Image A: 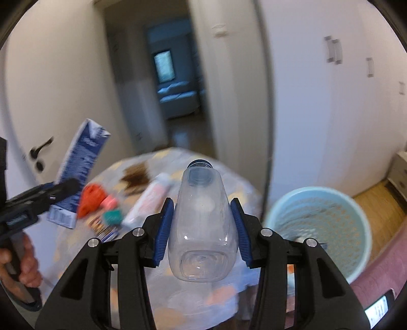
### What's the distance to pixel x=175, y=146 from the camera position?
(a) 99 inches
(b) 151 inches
(a) 99 inches

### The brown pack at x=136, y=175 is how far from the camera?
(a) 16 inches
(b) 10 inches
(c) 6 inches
(a) 16 inches

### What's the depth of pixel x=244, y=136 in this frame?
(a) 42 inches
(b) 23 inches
(a) 42 inches

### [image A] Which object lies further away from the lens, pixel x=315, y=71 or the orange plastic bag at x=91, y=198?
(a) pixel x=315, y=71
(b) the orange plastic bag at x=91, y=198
(a) pixel x=315, y=71

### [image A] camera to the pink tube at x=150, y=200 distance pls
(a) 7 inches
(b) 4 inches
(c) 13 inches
(c) 13 inches

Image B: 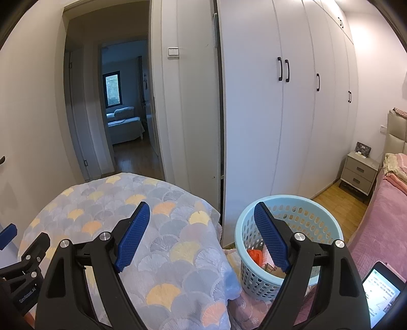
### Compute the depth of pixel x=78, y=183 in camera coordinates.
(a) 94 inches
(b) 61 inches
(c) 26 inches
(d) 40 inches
(d) 40 inches

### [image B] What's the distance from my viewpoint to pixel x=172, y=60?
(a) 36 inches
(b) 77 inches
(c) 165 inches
(a) 36 inches

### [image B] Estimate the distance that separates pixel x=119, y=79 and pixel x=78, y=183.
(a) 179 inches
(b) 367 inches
(a) 179 inches

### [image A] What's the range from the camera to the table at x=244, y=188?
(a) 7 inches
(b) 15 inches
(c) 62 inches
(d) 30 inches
(b) 15 inches

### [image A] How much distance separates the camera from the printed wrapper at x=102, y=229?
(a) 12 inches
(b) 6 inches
(a) 12 inches

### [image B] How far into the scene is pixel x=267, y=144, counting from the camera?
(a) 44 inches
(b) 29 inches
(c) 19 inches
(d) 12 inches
(b) 29 inches

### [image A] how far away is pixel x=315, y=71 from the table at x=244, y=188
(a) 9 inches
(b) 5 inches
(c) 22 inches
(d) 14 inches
(c) 22 inches

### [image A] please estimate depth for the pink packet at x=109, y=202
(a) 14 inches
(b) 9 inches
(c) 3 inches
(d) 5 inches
(a) 14 inches

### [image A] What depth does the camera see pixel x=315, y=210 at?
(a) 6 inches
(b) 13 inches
(b) 13 inches

